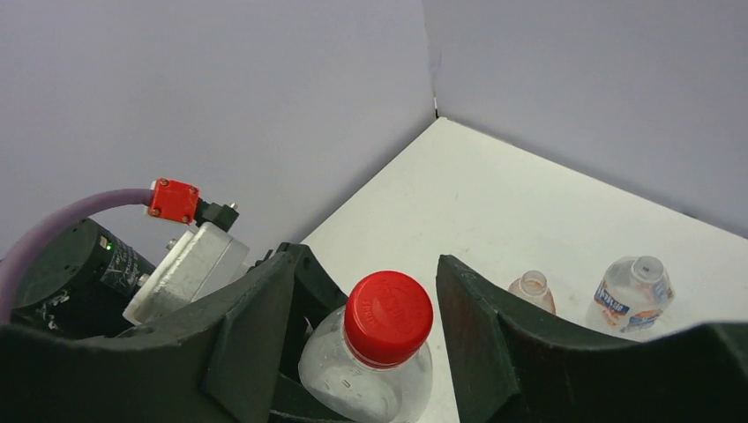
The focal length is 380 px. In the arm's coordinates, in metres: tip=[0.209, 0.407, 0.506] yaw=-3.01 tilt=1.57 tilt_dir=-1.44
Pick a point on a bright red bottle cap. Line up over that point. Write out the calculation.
Bright red bottle cap: at (388, 321)
Spot straight below the gripper: below the image
Error right in the image ≈ 0.007 m
Error up in the image ≈ -0.023 m (measured parallel to the ground, though from here the point appears above the landing spot)
Image right, in the arm's axes = (cos(yaw), sin(yaw)) = (cos(-3.01), sin(-3.01)) = (-0.991, -0.131)
Image up, in the arm's axes = (-sin(yaw), cos(yaw)) = (0.131, -0.991)
Move = error right × image right + error up × image up = 0.007 × (-0.991, -0.131) + (-0.023) × (0.131, -0.991) = (-0.010, 0.022) m
Goal = tip + move = (0.209, 0.407) + (-0.010, 0.022) = (0.199, 0.429) m
Length of the move = √((-0.010)² + 0.022²) = 0.024 m
Lined up before the move (within 0.02 m)? 0.024 ≥ 0.02, so no
